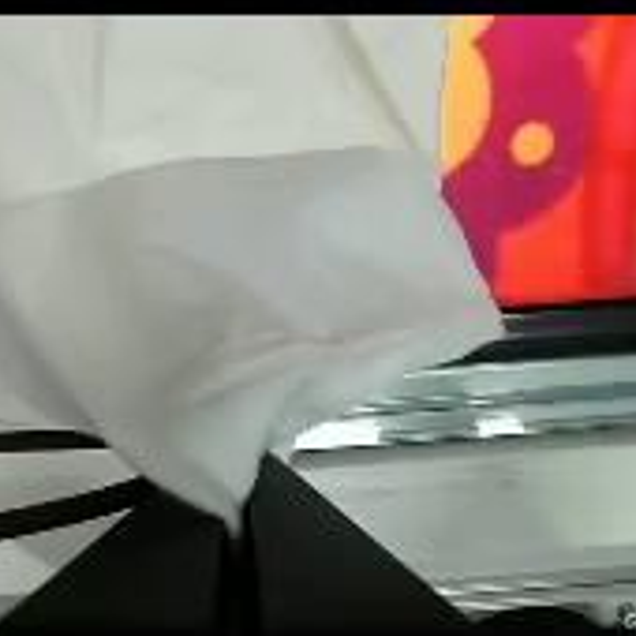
[request] Tell which is farther away: the surface at (491, 271) or the surface at (140, 132).
[reply] the surface at (491, 271)
[request] Work out how far the surface at (435, 409) is from the camera's viewpoint. No need to be exact.
[reply] about 416 mm
[request] When you look at this picture and think about how far things are from the camera, which would you say is nearer, the surface at (600, 87) or the surface at (405, 521)?
[reply] the surface at (600, 87)
